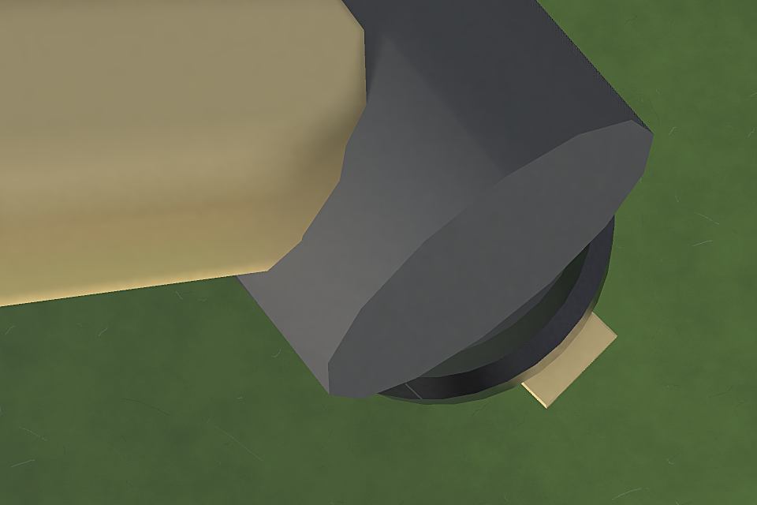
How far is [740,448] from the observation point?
6.563 feet

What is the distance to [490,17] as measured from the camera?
0.33 meters

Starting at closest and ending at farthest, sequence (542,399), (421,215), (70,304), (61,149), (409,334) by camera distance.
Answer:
1. (61,149)
2. (421,215)
3. (409,334)
4. (542,399)
5. (70,304)

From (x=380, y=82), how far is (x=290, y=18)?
16 millimetres

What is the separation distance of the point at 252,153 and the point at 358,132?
19mm

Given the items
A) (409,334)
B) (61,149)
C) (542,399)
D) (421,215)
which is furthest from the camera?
(542,399)

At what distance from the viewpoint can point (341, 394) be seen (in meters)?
0.35

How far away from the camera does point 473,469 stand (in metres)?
1.94

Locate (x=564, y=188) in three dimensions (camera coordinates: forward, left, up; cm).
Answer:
(33.8, -2.7, 0.9)

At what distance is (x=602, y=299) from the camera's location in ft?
6.73

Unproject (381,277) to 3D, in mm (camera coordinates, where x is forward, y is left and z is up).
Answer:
(319, 0, -3)

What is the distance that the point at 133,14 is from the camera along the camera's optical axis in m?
0.30

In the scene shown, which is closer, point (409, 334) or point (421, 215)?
point (421, 215)

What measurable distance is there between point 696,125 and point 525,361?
1.70 meters

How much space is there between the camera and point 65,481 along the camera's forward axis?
1.86 meters

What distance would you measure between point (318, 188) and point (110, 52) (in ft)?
0.14

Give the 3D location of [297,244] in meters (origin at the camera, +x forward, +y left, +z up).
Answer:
(0.327, 0.011, 0.001)

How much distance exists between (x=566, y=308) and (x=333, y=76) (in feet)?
0.61

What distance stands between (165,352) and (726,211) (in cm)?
54.8

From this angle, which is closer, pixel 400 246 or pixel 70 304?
pixel 400 246

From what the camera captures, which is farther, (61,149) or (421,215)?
(421,215)

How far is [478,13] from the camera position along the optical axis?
330 millimetres

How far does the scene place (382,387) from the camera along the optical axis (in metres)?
0.36
